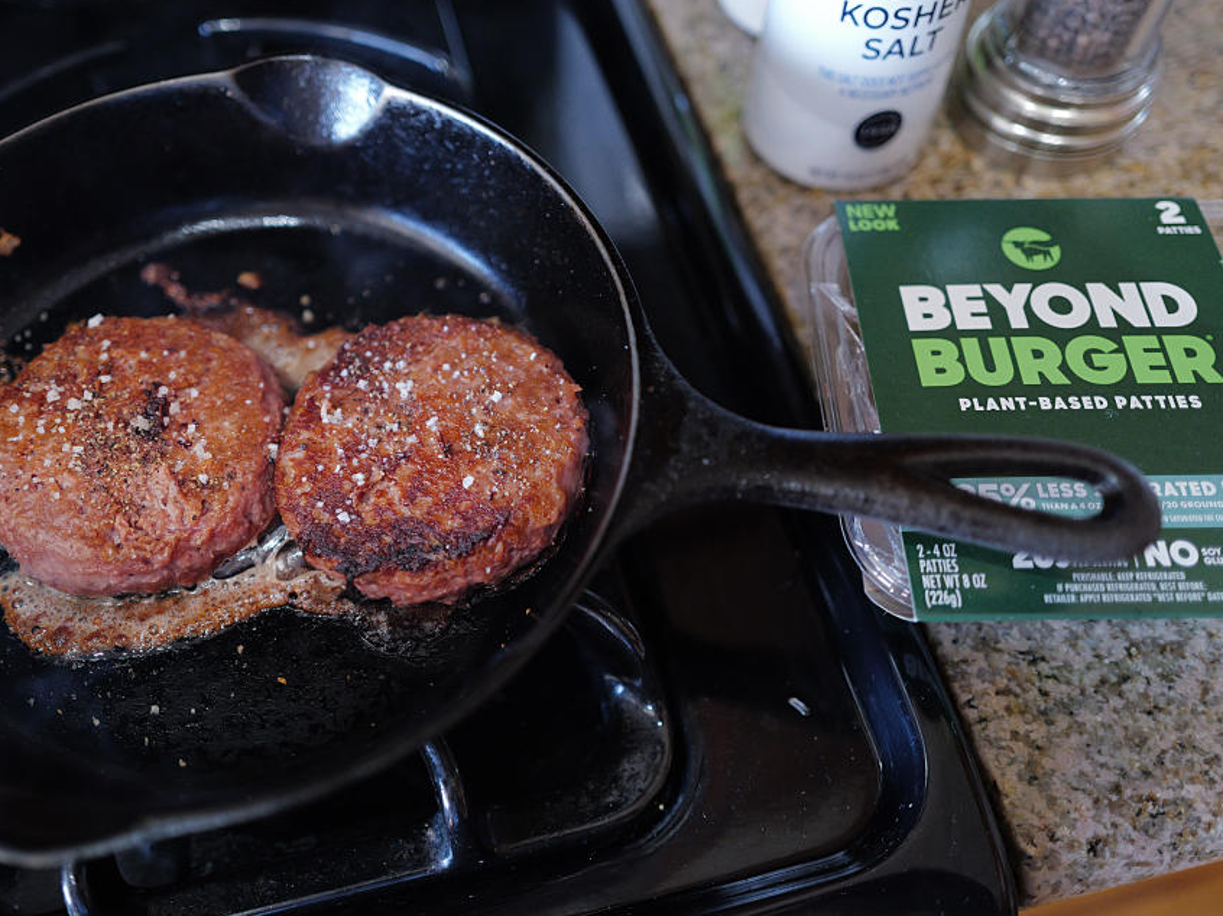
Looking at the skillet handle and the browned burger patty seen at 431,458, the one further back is the browned burger patty.
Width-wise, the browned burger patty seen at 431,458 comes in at 4.0 in.
